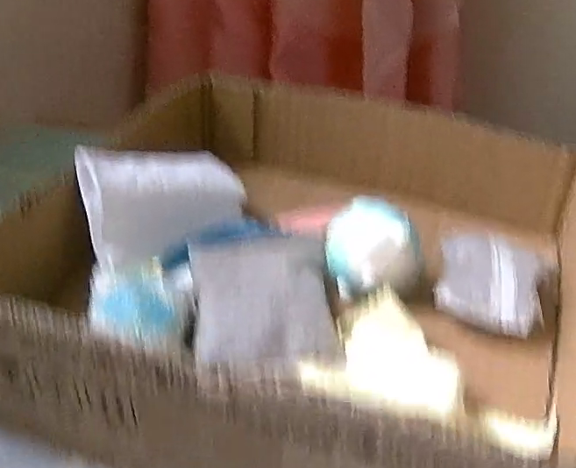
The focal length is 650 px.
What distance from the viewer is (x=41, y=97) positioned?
598 millimetres

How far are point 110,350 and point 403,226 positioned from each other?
157 mm

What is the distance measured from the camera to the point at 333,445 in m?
0.196

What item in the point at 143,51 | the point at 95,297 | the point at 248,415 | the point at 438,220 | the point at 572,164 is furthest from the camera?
the point at 143,51

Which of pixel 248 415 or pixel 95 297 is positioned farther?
pixel 95 297

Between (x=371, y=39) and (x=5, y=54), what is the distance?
37.8 cm

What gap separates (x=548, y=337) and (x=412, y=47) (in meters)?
0.560

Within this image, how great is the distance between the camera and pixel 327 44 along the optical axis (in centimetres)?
70.2

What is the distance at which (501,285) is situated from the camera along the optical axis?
0.303 m

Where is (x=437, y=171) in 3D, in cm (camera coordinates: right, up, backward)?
(9.3, 4.2, -40.5)

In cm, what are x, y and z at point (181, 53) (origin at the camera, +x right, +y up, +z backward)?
(-12.1, 21.2, -72.9)

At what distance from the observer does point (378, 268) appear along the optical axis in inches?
11.94

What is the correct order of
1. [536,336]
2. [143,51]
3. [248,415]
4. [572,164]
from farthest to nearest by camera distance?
[143,51]
[572,164]
[536,336]
[248,415]

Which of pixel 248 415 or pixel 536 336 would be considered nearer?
pixel 248 415

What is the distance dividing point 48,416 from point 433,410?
156 mm

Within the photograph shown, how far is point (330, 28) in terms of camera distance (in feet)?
2.275

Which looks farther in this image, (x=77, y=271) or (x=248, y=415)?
(x=77, y=271)

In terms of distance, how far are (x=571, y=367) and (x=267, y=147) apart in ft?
0.833

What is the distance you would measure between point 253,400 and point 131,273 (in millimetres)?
133

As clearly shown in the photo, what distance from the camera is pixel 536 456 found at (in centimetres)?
17.4

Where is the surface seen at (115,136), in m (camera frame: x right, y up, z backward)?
(-0.095, 0.057, -0.352)

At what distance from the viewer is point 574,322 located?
0.274 m

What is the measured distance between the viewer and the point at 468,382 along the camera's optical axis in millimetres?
284
